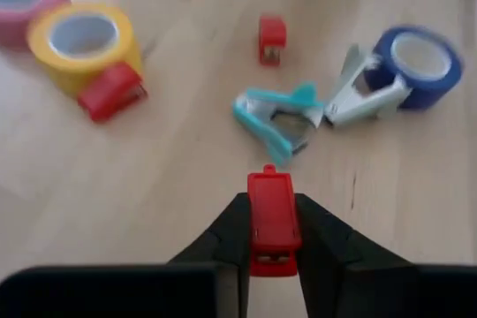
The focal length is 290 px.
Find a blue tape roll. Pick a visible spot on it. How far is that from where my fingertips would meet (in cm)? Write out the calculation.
Where the fingertips would meet: pixel (273, 207), depth ≈ 10.9 cm
Blue tape roll: pixel (430, 88), depth ≈ 18.8 cm
Forward = object depth - fingertip depth = 18.8 - 10.9 = 7.9 cm
Right of the fingertips ≈ 11.1 cm
Down from the fingertips ≈ -6.4 cm
Distance = sqrt(forward^2 + right^2 + down^2) = sqrt(7.9^2 + 11.1^2 + (-6.4)^2) = 15.1 cm
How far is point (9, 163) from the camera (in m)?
0.160
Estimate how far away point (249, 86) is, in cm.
20.4
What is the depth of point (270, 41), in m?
0.201
